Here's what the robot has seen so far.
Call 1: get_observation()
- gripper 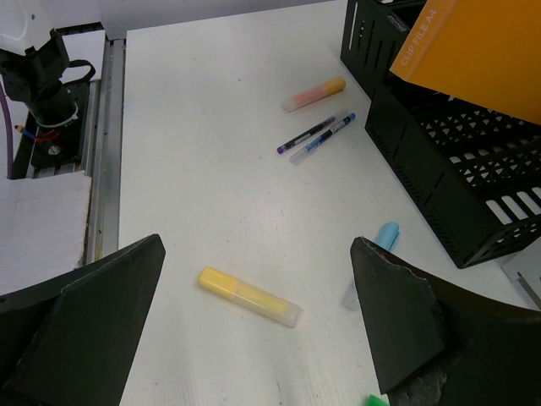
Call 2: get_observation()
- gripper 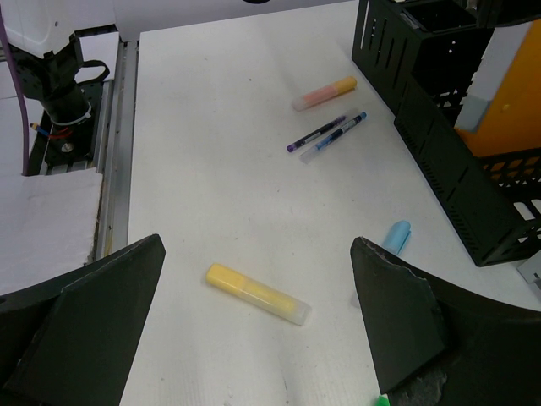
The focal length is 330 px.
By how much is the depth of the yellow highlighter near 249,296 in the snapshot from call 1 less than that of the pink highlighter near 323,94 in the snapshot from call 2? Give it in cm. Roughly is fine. 19
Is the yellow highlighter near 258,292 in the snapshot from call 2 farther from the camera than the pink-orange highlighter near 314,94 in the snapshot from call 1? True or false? false
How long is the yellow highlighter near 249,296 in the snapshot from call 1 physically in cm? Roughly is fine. 12
